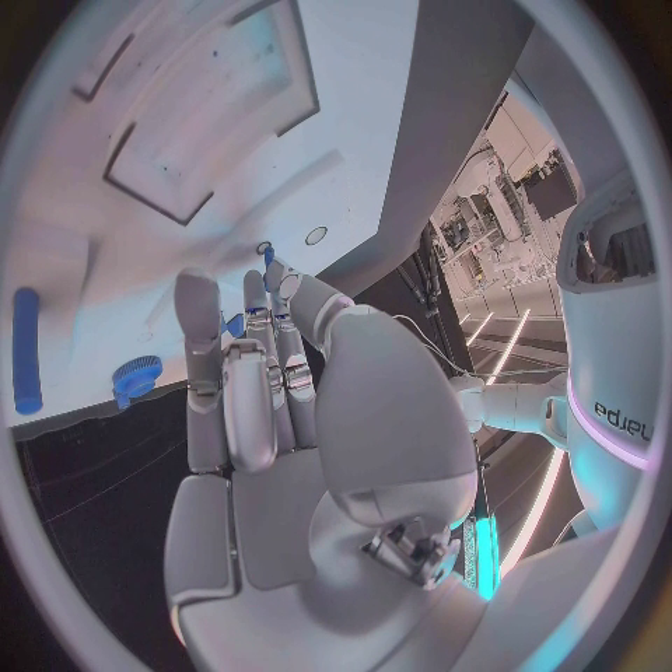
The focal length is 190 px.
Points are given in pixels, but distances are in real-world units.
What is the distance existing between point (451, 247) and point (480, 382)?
343.3 cm

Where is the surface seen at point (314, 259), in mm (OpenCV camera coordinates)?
(-18, -69, 206)

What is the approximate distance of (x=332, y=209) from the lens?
143 millimetres

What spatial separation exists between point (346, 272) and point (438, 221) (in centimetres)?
340.2

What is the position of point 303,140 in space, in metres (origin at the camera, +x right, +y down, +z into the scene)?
(-0.014, -0.079, 0.076)

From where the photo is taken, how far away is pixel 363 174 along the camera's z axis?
125 mm

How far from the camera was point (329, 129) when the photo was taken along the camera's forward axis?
77 millimetres

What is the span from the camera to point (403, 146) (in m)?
0.115

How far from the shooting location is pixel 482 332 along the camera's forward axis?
389.8 cm

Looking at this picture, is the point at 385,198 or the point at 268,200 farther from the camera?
the point at 385,198

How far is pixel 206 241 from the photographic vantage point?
9.4cm

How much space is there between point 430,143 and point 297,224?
13.7 cm

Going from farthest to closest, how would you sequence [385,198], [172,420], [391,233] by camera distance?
[172,420]
[391,233]
[385,198]

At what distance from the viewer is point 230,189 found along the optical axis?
7.5cm

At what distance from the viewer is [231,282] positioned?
14.3 centimetres

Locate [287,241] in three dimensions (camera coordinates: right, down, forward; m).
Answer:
(-0.034, -0.062, 0.145)

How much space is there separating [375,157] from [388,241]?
0.221m

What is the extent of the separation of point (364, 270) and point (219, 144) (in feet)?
1.285

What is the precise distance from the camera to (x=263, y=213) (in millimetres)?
103

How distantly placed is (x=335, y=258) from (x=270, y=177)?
0.168 m

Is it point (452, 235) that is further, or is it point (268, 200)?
point (452, 235)

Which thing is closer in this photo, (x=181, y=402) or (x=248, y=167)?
(x=248, y=167)

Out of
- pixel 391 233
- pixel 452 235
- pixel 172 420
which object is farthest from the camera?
pixel 452 235
